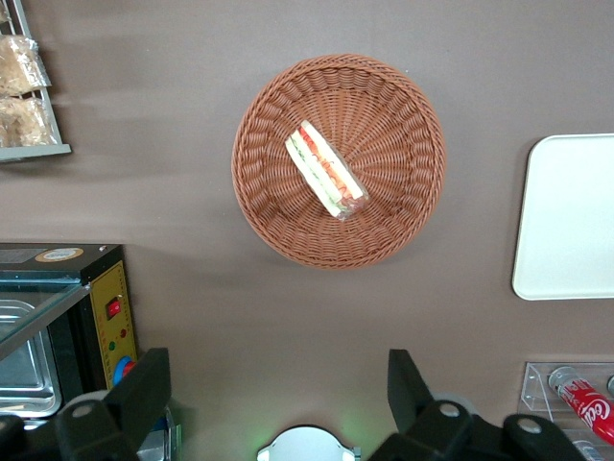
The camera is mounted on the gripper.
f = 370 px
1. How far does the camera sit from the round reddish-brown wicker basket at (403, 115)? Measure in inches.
~20.3 inches
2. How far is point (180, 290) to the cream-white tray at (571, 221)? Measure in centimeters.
~64.5 centimeters
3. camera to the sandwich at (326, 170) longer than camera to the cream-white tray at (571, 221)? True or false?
false
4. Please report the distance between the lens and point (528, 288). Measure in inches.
~24.3 inches
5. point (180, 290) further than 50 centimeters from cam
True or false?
true
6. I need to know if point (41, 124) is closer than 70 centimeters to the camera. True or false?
true
